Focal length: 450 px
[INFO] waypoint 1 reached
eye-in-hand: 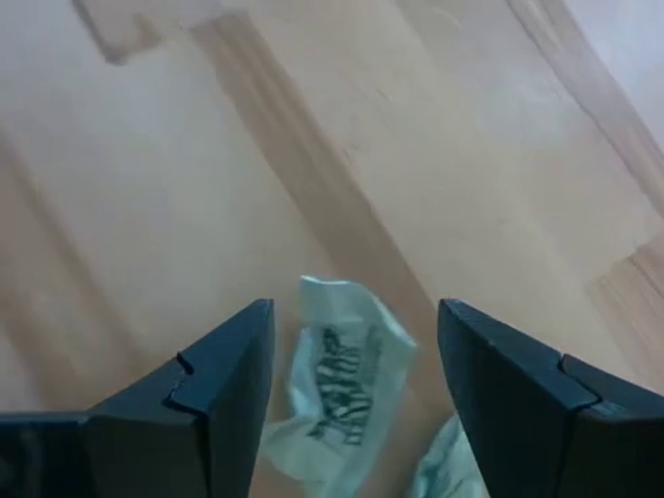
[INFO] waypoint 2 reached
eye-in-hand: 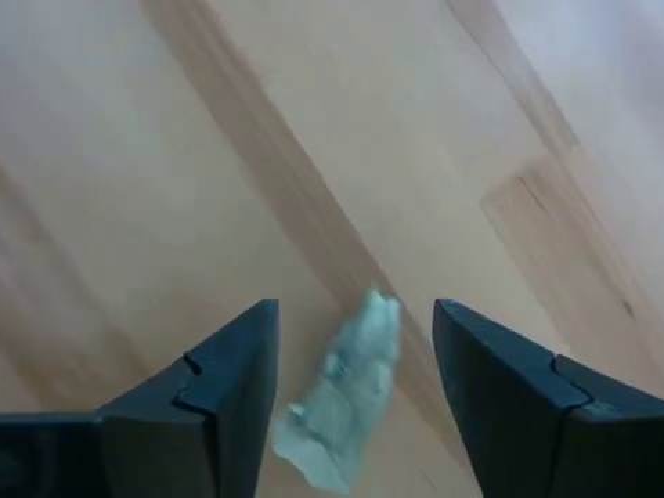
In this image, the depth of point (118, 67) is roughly 12.9 centimeters.
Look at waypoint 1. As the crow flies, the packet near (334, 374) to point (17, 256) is 8.6 centimeters.
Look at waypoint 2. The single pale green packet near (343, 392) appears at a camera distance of 12.8 centimeters.
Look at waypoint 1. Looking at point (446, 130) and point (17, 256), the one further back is point (446, 130).
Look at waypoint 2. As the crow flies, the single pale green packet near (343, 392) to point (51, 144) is 10.6 centimeters.
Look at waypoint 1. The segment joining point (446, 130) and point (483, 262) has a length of 4.2 centimeters.
